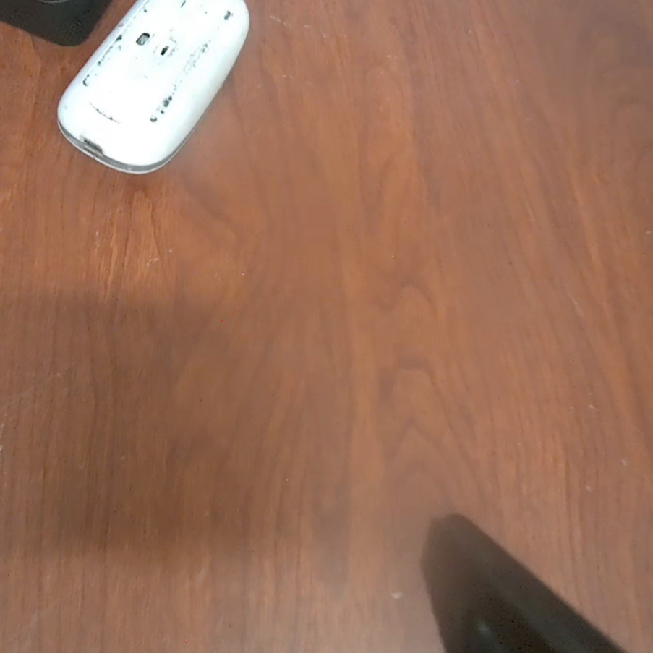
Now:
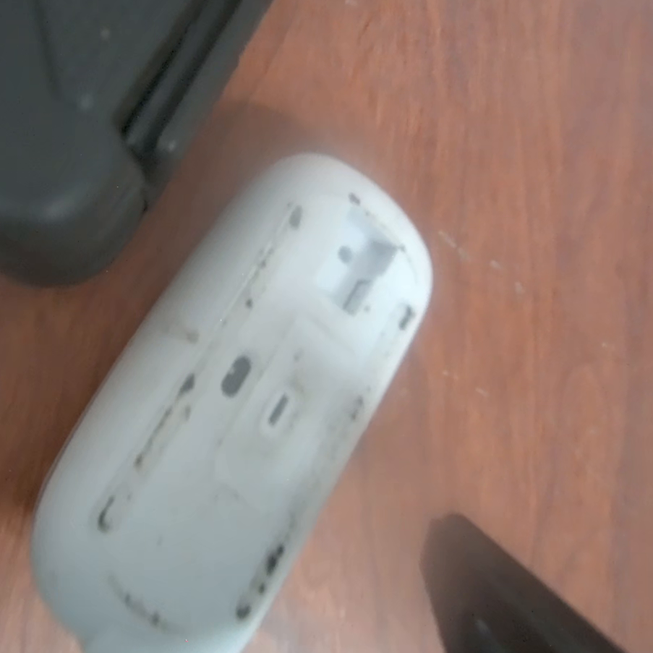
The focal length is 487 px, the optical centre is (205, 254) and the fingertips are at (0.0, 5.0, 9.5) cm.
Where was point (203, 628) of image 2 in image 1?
[134, 123]
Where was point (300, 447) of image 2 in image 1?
[176, 62]
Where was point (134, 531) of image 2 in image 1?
[98, 85]
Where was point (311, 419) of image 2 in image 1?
[181, 52]
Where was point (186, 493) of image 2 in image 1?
[121, 74]
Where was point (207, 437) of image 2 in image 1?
[130, 56]
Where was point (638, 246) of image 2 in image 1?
[402, 9]
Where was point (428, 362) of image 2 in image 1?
[272, 71]
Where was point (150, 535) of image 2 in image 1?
[106, 88]
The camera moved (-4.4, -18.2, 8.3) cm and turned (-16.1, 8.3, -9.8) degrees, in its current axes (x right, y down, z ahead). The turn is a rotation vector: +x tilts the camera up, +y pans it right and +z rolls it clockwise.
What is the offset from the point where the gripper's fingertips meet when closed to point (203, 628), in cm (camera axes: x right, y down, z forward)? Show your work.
Same point in image 1: (134, 123)
Lens distortion: small
With the camera's turn undone = (134, 123) rotated by (16.1, -8.3, 9.8) degrees = (86, -67)
Disparity in y = -67 - 628 = -695 px
Pixels from centre = -67 - 254 = -321 px
Depth = (focal length * move down - pixels from centre * move ahead) / disparity = (487 * (-18.2) - (-321) * 8.3) / (-695) = (-8863.4 - (-2664.3)) / (-695) = -6199.1 / (-695) = 8.9 cm
Right of the camera: about 0.0 cm
Down from the camera: about 6.4 cm
From the fingertips = (right, down, depth) - fingertips = (0.0, 6.4, 8.9) - (0.0, 5.0, 9.5) = (0.0, 1.4, -0.6) cm
If I closed now, would that point be between the fingertips? yes
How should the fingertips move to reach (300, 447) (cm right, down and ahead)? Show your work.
Same point in image 1: (176, 62)
Lens distortion: small
With the camera's turn undone = (176, 62) rotated by (16.1, -8.3, 9.8) degrees = (146, -135)
Disparity in y = -135 - 447 = -582 px
Pixels from centre = -135 - 254 = -389 px
Depth = (focal length * move down - pixels from centre * move ahead) / disparity = (487 * (-18.2) - (-389) * 8.3) / (-582) = (-8863.4 - (-3228.7)) / (-582) = -5634.7 / (-582) = 9.7 cm
Right of the camera: about 1.9 cm
Down from the camera: about 3.6 cm
From the fingertips = (right, down, depth) - fingertips = (1.9, 3.6, 9.7) - (0.0, 5.0, 9.5) = (1.9, -1.4, 0.2) cm
If I closed now, would that point be between the fingertips? maybe
